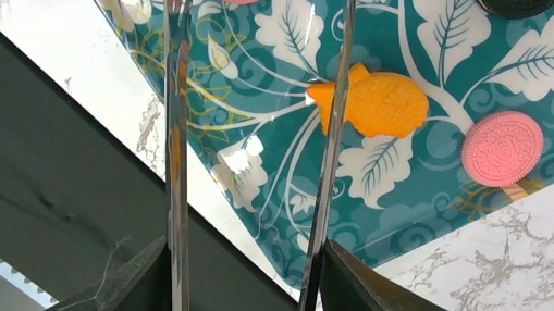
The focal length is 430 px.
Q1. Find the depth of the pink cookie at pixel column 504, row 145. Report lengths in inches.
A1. 9.4

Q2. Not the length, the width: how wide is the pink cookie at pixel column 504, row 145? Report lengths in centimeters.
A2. 4.5

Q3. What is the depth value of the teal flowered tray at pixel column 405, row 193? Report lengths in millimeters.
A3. 258

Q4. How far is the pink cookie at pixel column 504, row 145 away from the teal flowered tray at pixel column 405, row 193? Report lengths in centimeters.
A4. 6.0

